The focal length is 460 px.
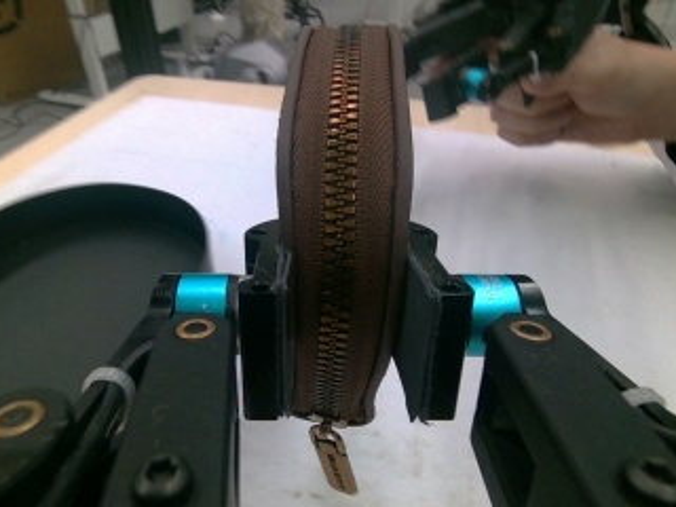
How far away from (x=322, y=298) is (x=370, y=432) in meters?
0.13

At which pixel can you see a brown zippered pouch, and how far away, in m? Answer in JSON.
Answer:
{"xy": [345, 212], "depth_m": 0.087}

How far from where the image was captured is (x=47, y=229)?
289mm

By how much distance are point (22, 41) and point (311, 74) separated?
2.54 meters

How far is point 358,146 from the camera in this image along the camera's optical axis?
86mm

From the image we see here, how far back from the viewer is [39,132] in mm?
1811

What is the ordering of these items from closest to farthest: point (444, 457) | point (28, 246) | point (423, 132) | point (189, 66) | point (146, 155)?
point (444, 457) → point (28, 246) → point (146, 155) → point (423, 132) → point (189, 66)

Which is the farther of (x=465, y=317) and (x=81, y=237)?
(x=81, y=237)

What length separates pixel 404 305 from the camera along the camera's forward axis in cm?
9.3

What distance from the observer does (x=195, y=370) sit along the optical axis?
61mm

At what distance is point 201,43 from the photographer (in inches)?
102.42

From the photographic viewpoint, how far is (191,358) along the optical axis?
0.207ft

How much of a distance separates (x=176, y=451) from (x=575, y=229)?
33.2 cm

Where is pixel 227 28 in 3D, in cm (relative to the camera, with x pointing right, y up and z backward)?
(-72.6, 146.7, -292.1)

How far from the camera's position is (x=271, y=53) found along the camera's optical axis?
185.4 cm

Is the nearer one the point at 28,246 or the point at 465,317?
the point at 465,317

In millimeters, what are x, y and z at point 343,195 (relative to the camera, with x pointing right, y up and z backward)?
(1, 11, -87)

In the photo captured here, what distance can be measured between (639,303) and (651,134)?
12.5cm
